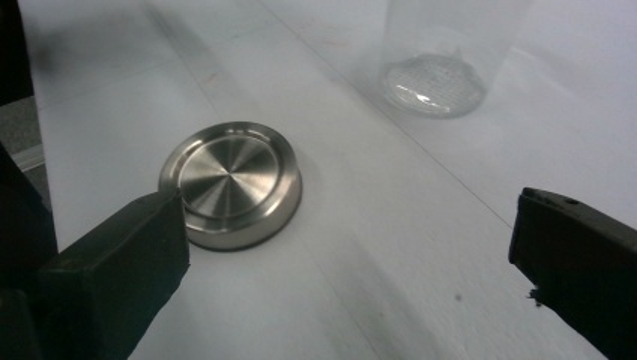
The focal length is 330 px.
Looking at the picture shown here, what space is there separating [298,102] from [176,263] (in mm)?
167

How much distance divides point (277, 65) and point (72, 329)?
0.228 metres

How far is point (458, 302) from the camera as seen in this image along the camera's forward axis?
14.6cm

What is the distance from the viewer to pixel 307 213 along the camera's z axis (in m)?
0.175

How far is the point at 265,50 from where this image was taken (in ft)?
0.863

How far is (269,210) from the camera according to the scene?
0.157 m

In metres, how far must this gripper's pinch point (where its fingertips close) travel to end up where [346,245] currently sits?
0.058

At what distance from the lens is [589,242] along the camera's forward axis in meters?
0.064

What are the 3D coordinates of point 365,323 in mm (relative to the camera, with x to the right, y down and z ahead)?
(21, 63, 143)

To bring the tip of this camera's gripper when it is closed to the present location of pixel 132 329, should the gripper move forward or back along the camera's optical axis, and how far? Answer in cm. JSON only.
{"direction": "back", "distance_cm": 5.1}

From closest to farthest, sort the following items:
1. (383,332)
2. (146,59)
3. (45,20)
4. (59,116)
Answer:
(383,332), (59,116), (146,59), (45,20)

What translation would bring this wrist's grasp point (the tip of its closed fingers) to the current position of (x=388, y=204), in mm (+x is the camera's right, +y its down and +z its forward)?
(29, 7, 64)

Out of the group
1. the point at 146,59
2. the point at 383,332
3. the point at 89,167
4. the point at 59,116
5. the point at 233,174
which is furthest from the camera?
the point at 146,59

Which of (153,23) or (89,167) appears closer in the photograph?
(89,167)

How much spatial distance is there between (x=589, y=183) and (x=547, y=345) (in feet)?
0.319

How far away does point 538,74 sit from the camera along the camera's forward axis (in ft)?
0.774

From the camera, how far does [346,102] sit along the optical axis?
225mm

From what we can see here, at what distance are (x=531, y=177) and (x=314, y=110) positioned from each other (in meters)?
0.136

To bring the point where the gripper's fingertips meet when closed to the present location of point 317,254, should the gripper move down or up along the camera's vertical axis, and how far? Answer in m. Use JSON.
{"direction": "down", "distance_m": 0.030}

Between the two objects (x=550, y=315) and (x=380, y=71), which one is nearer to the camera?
(x=550, y=315)

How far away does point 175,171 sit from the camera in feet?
0.560

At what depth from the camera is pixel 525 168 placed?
0.613ft

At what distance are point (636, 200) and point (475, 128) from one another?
88 millimetres

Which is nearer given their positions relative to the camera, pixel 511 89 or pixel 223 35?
pixel 511 89

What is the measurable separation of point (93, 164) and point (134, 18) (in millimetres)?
170

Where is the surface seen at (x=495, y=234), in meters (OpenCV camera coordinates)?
(0.089, 0.028, 0.164)

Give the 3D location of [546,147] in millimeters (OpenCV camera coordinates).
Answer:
(138, -19, 195)
